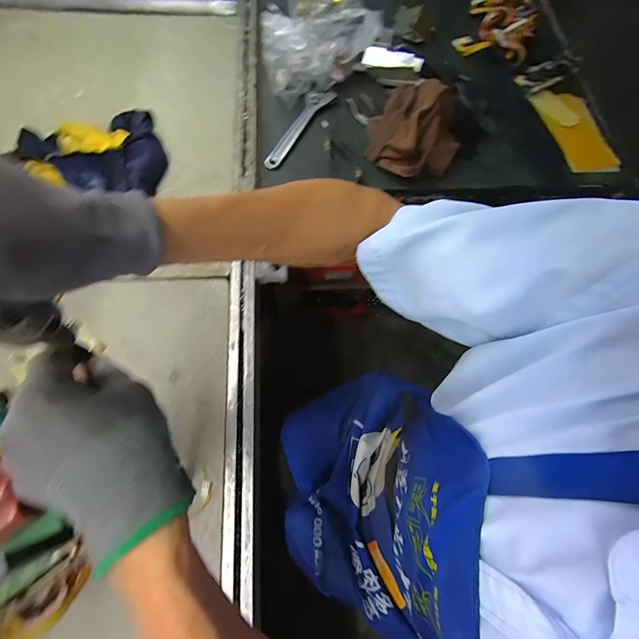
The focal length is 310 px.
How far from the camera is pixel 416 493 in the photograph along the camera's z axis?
31.7cm

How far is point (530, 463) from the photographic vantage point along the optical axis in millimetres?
197

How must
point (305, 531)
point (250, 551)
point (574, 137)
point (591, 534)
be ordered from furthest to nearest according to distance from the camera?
point (574, 137) > point (305, 531) > point (250, 551) > point (591, 534)

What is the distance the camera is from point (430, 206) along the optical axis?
26.5cm

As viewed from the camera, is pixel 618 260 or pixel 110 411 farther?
pixel 110 411

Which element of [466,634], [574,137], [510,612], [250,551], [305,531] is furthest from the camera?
[574,137]

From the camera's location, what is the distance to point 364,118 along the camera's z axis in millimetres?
672

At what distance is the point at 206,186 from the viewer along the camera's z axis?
619 mm

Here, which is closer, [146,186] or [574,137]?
[146,186]

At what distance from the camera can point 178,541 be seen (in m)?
0.180

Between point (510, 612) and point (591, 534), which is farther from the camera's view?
point (510, 612)

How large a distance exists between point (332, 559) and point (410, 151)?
0.708m

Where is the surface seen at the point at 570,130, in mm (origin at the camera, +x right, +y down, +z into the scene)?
(555, -419, 697)

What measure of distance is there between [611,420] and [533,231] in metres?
0.119

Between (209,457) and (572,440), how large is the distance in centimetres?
41.7

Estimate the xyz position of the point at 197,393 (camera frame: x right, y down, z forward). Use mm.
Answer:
(-183, 110, 469)

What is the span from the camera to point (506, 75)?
75.0cm

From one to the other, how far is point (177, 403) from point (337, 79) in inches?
28.22

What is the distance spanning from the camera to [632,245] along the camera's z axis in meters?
0.166

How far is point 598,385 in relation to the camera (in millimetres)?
167

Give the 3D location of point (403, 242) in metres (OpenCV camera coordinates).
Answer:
(0.068, -0.063, 0.256)

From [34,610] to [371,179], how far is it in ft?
2.456

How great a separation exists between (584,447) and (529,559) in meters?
0.069
